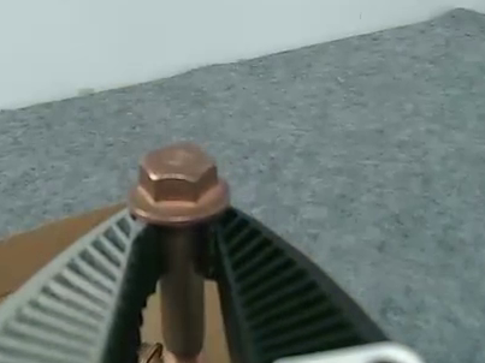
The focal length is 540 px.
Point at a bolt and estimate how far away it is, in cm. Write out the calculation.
Position in the image: (179, 183)
Endpoints: (136, 184), (226, 184)
Apparent size = 226 - 136 = 90 px
Physical size ≈ 1.8 cm
Depth = focal length · physical size / apparent size = 540 · 1.8 / 90 = 10.8 cm
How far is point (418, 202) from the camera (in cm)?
35.4
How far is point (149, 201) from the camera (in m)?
0.106
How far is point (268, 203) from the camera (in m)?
0.343
